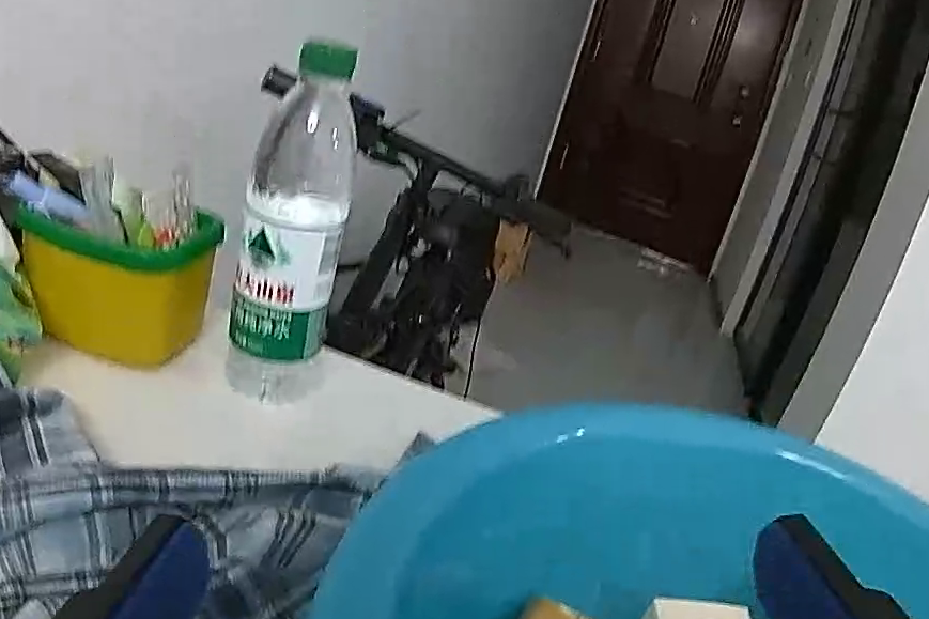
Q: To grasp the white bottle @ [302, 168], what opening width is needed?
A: around 6.1 cm
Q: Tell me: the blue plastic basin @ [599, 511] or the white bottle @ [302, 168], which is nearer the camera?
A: the blue plastic basin
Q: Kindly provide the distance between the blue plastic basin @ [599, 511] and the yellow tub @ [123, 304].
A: around 31.3 cm
